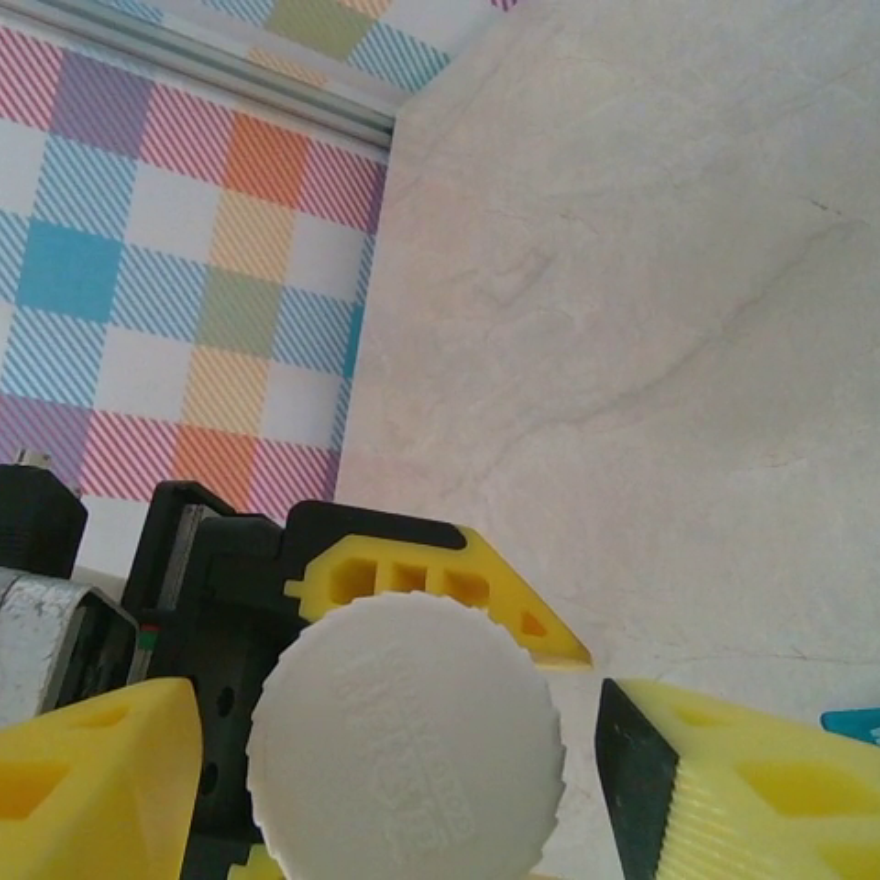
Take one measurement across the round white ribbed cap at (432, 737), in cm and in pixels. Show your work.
True span: about 3.9 cm
Edge pixels: (250, 737), (560, 737)
Span in the image = 560 - 250 = 310 px
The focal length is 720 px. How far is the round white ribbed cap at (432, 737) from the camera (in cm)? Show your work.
Distance = focal length * true span / span in the image = 720 * 3.9 / 310 = 9.1 cm
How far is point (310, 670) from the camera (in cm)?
9.5
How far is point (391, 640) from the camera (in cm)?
9.6
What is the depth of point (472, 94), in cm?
63.5
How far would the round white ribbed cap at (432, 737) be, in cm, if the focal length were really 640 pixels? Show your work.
Distance = focal length * true span / span in the image = 640 * 3.9 / 310 = 8.1 cm
